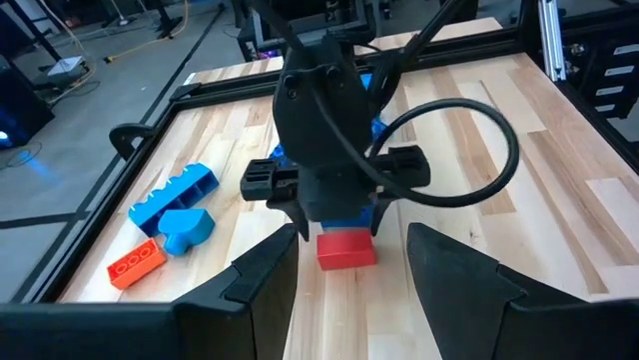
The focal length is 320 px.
Q: Which direction in the image, down or up, should the red block @ (344, 246) be moved toward the blue block @ (187, 188)?
A: Up.
Q: Based on the image, should the gripper go left or right to approach the blue block @ (187, 188)?
A: Left.
Q: To back the gripper away from the orange block @ (136, 264) along the image's horizontal axis, should it move left or right?
A: Right.
Q: To bring the orange block @ (136, 264) to the red block @ (344, 246), is the motion to the right or to the left in the image?
A: Right.
Q: In the picture, does the path from the blue block @ (187, 188) to the orange block @ (136, 264) go down or up?
A: Down.
